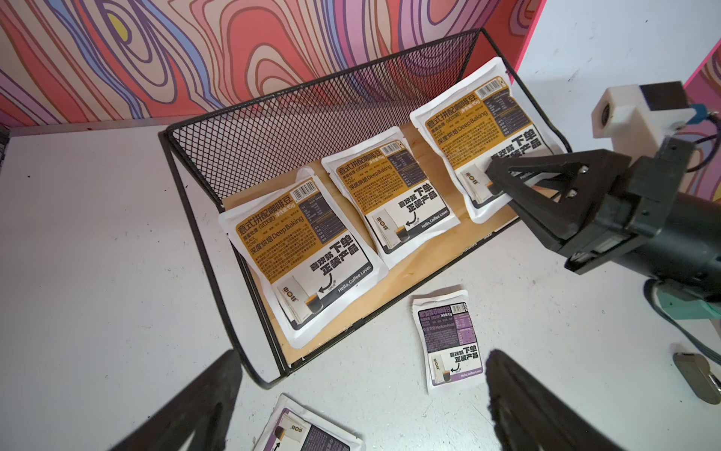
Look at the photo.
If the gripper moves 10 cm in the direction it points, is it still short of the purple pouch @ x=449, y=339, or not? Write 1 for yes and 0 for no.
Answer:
1
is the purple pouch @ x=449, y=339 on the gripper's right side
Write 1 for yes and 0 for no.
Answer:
1
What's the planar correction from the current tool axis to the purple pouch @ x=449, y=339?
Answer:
right by 13.0 cm, then down by 22.3 cm
